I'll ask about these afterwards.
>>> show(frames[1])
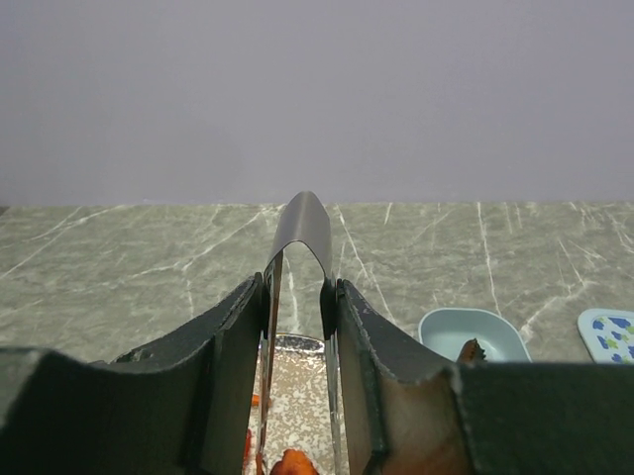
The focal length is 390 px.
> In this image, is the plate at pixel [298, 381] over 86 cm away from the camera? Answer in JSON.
{"value": false}
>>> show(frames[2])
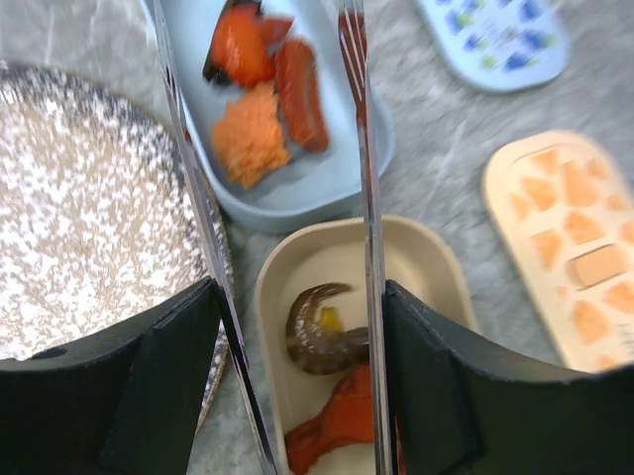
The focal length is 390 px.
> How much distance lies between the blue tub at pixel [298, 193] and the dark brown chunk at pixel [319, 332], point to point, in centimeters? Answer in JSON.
{"value_cm": 8.2}
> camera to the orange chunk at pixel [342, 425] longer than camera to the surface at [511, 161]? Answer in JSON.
{"value": false}
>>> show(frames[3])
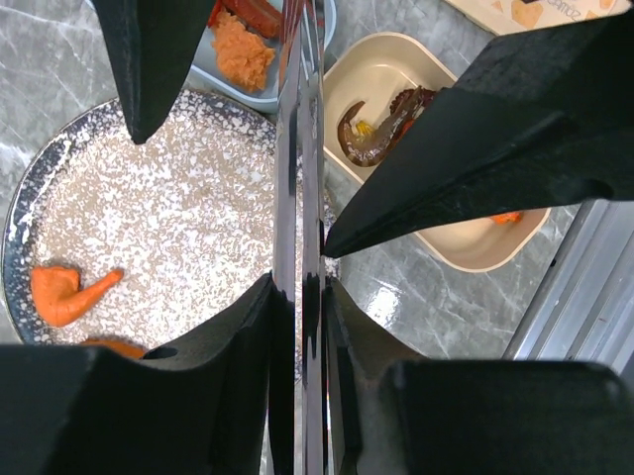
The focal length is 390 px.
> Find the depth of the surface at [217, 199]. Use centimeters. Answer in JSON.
{"value_cm": 31.5}
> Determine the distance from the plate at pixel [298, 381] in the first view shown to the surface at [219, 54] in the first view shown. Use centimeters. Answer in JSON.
{"value_cm": 42.2}
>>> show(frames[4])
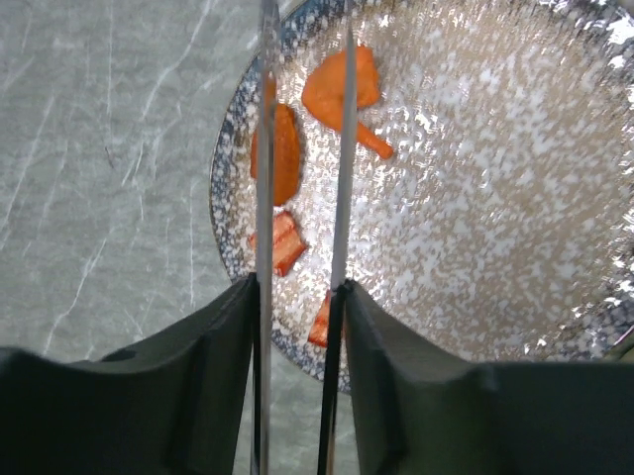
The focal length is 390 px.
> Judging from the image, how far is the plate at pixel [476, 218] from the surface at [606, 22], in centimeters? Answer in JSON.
{"value_cm": 11.8}
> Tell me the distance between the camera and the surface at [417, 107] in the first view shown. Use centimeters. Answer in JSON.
{"value_cm": 55.8}
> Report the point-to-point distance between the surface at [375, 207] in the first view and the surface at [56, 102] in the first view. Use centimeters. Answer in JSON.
{"value_cm": 49.5}
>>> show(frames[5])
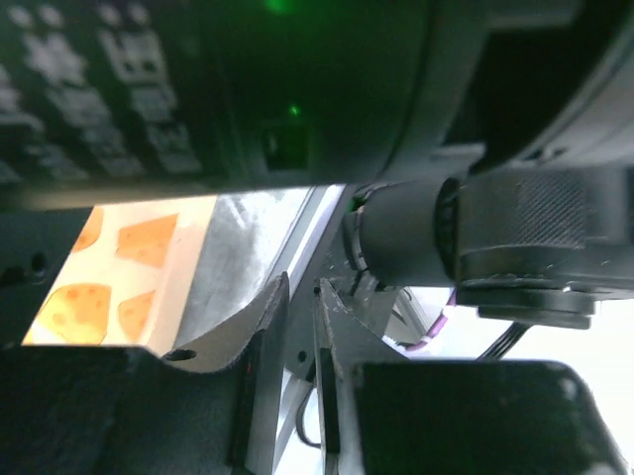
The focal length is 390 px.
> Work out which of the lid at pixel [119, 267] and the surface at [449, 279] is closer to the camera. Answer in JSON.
{"value": "lid at pixel [119, 267]"}
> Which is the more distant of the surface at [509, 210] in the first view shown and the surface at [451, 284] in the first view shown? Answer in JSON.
{"value": "surface at [509, 210] in the first view shown"}
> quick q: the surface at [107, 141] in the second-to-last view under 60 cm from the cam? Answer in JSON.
{"value": true}
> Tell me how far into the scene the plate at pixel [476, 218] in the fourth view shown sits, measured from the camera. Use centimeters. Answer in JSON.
{"value_cm": 23.4}
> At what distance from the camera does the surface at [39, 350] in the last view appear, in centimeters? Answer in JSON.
{"value_cm": 3.5}
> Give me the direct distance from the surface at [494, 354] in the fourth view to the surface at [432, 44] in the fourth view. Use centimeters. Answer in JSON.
{"value_cm": 19.2}
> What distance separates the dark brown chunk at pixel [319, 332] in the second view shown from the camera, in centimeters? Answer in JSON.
{"value_cm": 20.4}
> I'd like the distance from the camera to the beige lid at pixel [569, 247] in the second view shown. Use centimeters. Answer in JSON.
{"value_cm": 24.2}
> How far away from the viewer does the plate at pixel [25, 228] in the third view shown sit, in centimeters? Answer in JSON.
{"value_cm": 31.0}
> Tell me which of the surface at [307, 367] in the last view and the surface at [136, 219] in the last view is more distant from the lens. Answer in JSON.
{"value": "surface at [307, 367] in the last view"}
